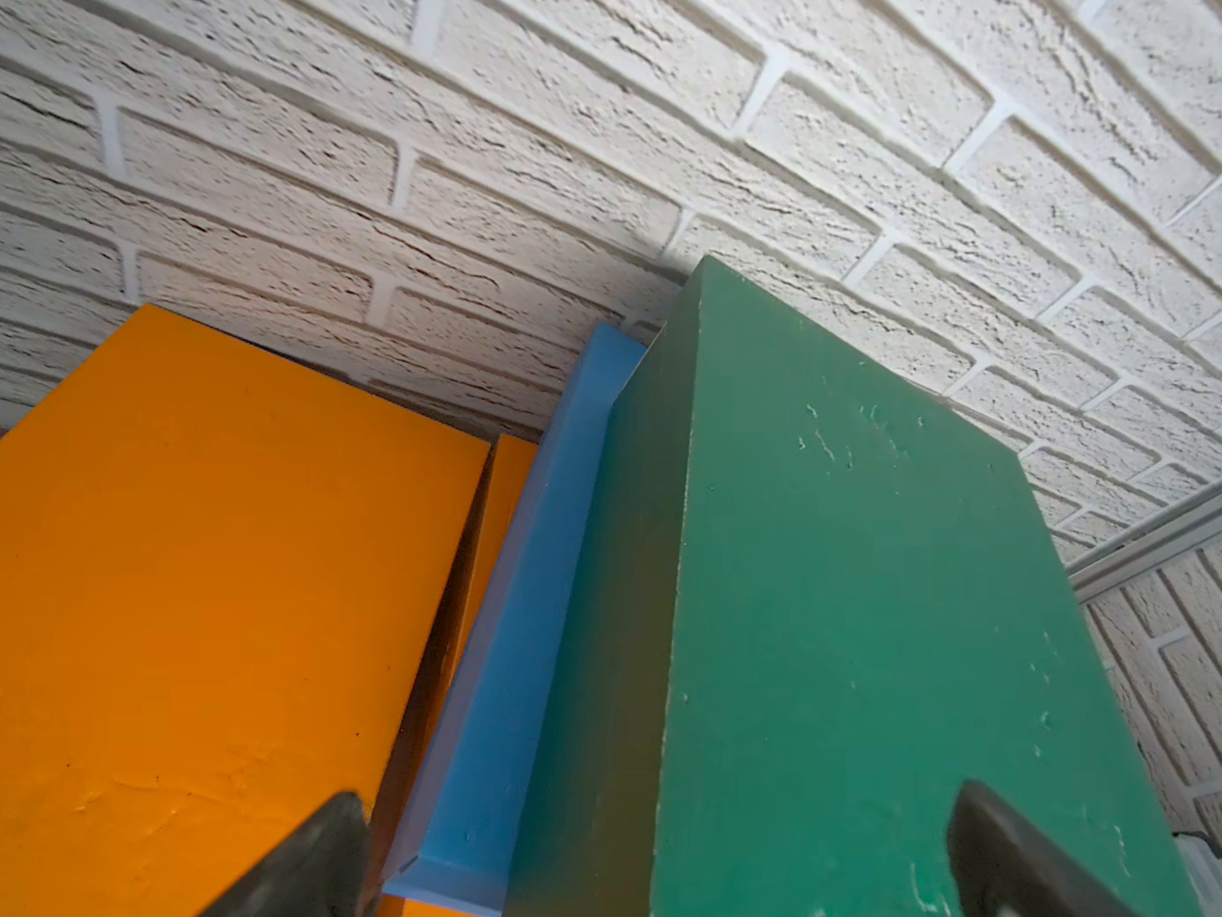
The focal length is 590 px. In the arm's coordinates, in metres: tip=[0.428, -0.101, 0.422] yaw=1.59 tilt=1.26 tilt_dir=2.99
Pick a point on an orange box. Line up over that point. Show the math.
Orange box: at (128, 646)
Going straight down, the gripper lands at: (547, 874)
Offset right in the image ≈ -0.161 m
Offset up in the image ≈ 0.117 m
Image right, in the arm's axes = (cos(yaw), sin(yaw)) = (cos(1.59), sin(1.59)) = (-0.019, 1.000)
Image up, in the arm's axes = (-sin(yaw), cos(yaw)) = (-1.000, -0.019)
Move = offset right * image right + offset up * image up = -0.161 * (-0.019, 1.000) + 0.117 * (-1.000, -0.019) = (-0.114, -0.163) m
Goal = tip + move = (0.428, -0.101) + (-0.114, -0.163) = (0.314, -0.264) m
Length of the move = sqrt((-0.114)^2 + (-0.163)^2) = 0.199 m
Lined up before moving (within 0.02 m)? 0.199 >= 0.02, so no
